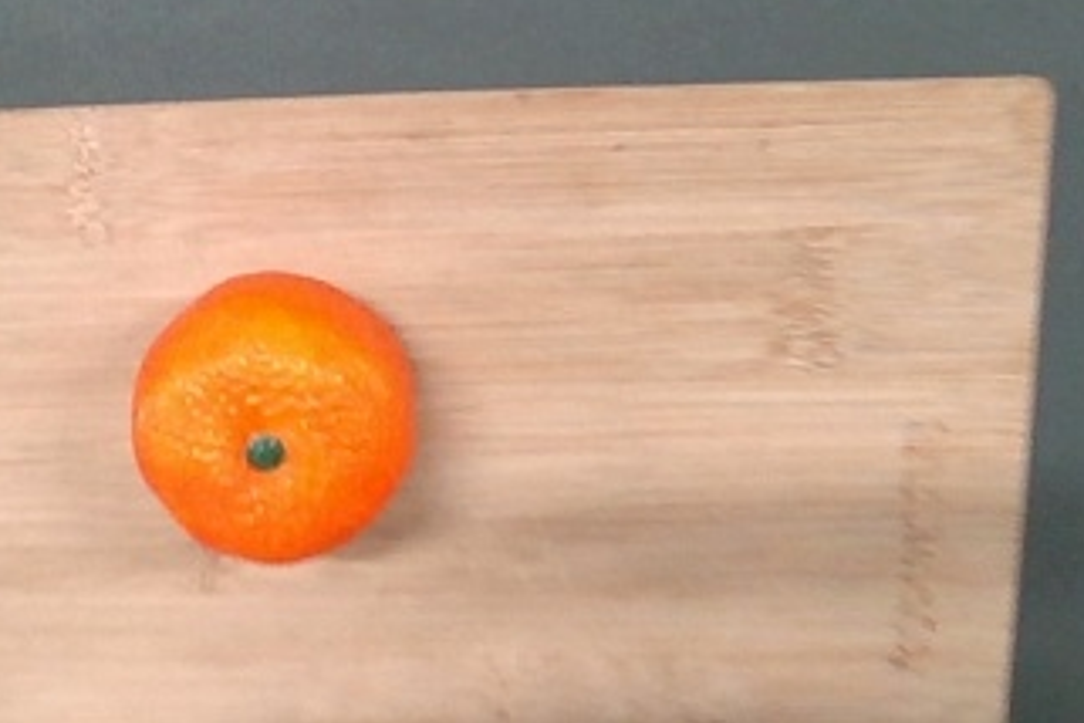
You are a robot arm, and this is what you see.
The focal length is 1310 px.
| the orange @ (275, 386) span across (centimetres) | 6.3 |
| closer to camera (the orange @ (275, 386) vs the wooden board @ (690, 569)) | orange |
